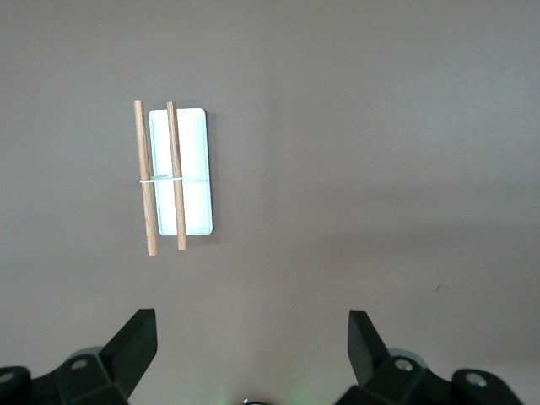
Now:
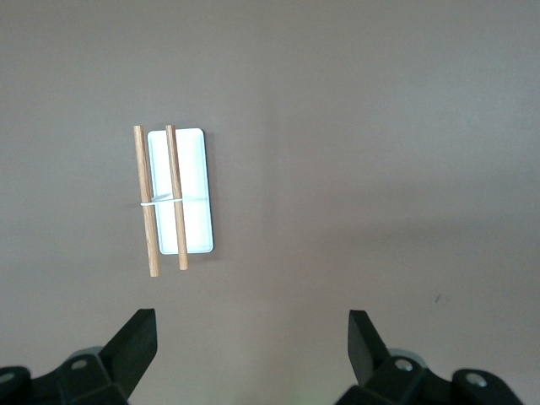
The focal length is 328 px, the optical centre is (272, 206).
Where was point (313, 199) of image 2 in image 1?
[315, 183]
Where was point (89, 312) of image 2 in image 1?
[87, 292]
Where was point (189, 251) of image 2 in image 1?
[188, 232]
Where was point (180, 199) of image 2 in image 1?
[179, 178]
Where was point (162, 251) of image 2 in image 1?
[161, 232]
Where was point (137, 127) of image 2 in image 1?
[137, 102]
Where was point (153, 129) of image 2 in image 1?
[154, 108]
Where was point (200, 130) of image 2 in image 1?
[202, 110]
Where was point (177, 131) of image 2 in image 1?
[179, 110]
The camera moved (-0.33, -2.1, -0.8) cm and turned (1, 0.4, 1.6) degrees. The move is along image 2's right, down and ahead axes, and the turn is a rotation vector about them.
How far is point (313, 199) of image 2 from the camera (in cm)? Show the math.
In image 1: (315, 183)
Lens distortion: small
Without the rotation = (315, 183) rotated by (-1, -0.4, -1.6) degrees = (312, 188)
Shift in y = 188 - 199 = -11 px
Pixels from centre = 188 - 206 = -18 px
Depth = (focal length * move down - pixels from centre * move ahead) / shift = (328 * (-2.1) - (-18) * (-0.8)) / (-11) = (-688.8 - 14.4) / (-11) = -703.2 / (-11) = 63.9 cm
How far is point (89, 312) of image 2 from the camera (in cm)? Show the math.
In image 1: (87, 292)
Lens distortion: small
Without the rotation = (87, 292) rotated by (-1, -0.4, -1.6) degrees = (86, 304)
Shift in y = 304 - 312 = -8 px, too small to triangulate
Estimated depth ~ 67.6 cm
